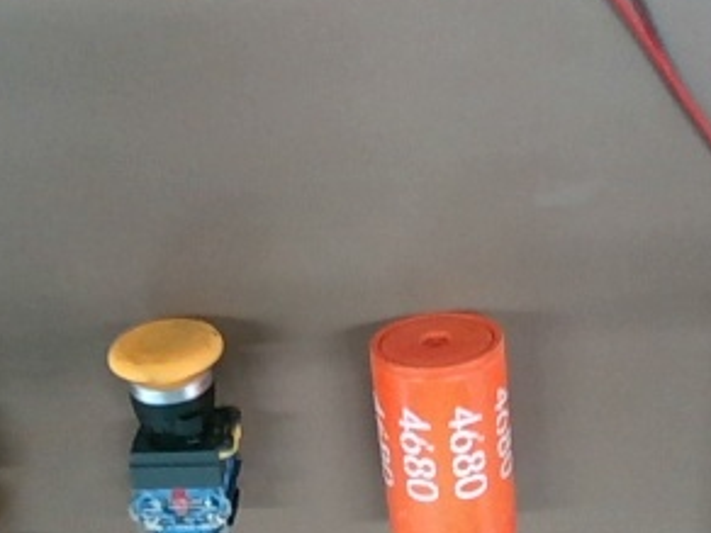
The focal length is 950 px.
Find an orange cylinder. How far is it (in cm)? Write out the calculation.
Position in the image: (446, 444)
Opposite edges: (379, 447), (513, 438)
Size in pixels = √((513 - 379)² + (447 - 438)²) = 134 px
Real size ≈ 4.6 cm
Distance from the camera = focal length × real size / size in pixels = 950 × 4.6 / 134 = 32.6 cm
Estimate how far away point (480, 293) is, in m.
0.34
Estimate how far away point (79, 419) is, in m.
0.36
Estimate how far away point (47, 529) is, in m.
0.38
